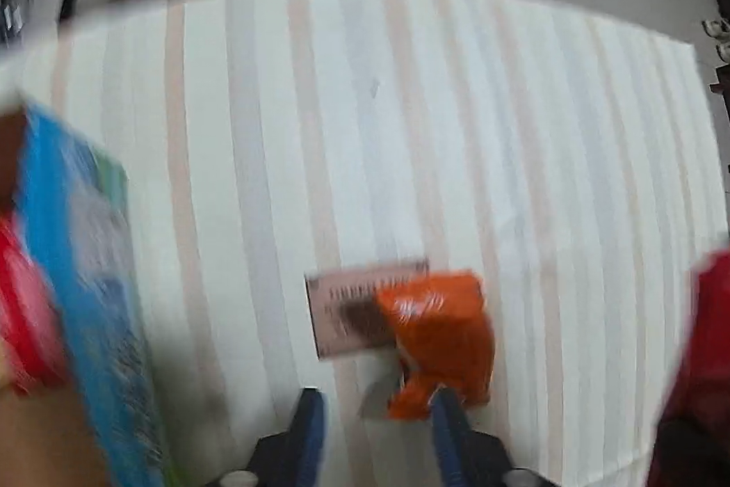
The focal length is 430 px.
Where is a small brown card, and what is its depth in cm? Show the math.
Pixel: (346, 321)
Opposite edges: (365, 268), (379, 347)
Span in pixels = √((379 − 365)² + (347 − 268)²) = 80 px
Real span ≈ 4.4 cm
Distance from the camera = focal length × real span / span in pixels = 430 × 4.4 / 80 = 23.7 cm
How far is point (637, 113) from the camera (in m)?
0.274
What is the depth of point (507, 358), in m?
0.254
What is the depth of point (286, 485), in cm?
8.2
